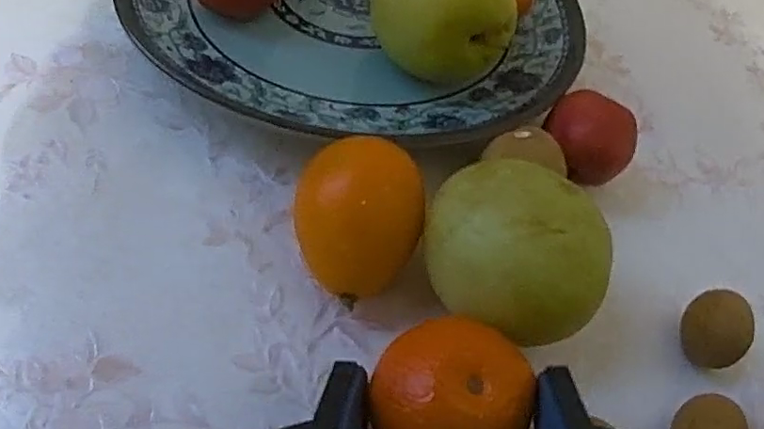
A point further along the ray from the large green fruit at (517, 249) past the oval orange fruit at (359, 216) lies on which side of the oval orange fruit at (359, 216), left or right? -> Left
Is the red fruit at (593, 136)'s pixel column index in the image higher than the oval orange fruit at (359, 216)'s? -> Yes
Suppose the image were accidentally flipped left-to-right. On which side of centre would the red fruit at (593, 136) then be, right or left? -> Left
